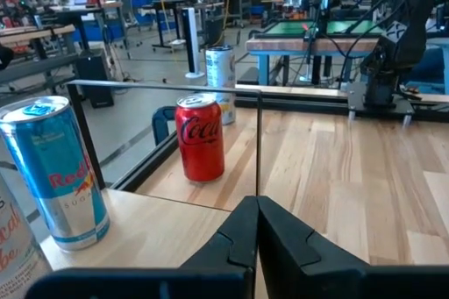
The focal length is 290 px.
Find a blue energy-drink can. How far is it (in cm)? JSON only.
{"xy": [35, 121], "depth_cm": 20.8}
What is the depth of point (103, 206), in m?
0.283
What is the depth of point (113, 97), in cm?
355.9
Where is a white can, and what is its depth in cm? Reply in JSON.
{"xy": [221, 60], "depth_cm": 54.6}
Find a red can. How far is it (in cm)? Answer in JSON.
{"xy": [199, 110], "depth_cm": 37.8}
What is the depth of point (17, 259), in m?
0.193
